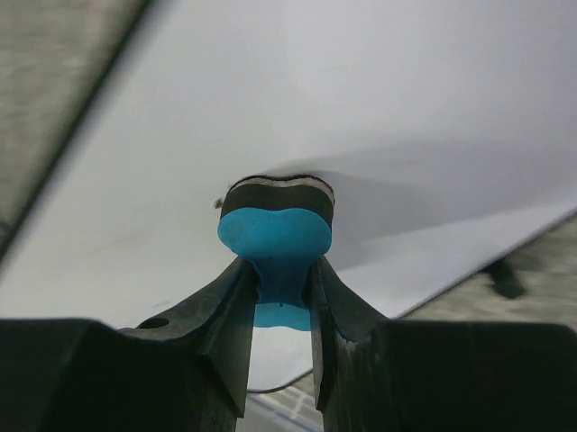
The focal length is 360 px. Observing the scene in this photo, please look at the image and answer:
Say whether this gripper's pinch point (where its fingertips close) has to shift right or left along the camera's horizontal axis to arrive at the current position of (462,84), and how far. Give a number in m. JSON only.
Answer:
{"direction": "right", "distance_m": 0.071}

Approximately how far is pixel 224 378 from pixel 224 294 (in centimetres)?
2.1

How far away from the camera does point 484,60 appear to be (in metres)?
0.132

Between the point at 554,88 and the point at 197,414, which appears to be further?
the point at 554,88

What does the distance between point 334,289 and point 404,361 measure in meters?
0.068

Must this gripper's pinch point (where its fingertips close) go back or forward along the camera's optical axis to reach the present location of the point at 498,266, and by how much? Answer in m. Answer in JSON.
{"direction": "forward", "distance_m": 0.076}

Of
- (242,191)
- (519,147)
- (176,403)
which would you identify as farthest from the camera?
(519,147)

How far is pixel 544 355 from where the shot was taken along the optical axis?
1.24 inches

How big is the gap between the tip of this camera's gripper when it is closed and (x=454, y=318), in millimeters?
175

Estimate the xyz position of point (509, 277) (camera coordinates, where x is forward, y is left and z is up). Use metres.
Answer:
(0.225, -0.138, -0.041)

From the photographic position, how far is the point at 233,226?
114mm

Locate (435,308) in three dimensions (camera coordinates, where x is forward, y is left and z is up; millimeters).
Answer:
(261, -103, -70)

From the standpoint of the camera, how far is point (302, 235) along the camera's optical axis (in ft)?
0.368

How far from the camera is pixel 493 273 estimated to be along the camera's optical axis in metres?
0.229

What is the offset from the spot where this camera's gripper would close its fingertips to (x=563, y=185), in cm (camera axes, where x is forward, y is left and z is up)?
(2.1, -13.6, 3.2)

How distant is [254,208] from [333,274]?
1.28 inches

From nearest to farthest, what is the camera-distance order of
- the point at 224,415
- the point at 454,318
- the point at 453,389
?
the point at 453,389 → the point at 224,415 → the point at 454,318

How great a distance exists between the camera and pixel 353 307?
0.086m

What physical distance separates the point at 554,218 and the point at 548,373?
0.627 ft

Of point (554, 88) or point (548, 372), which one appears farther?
point (554, 88)

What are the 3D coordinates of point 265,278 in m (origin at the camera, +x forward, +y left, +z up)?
(0.124, 0.011, -0.023)

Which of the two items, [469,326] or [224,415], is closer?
[469,326]

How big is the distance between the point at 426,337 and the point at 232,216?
88 mm

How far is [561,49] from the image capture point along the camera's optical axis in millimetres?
130

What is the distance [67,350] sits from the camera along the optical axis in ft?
0.106

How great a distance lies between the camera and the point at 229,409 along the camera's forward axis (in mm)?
87

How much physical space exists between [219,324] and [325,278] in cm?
4.0
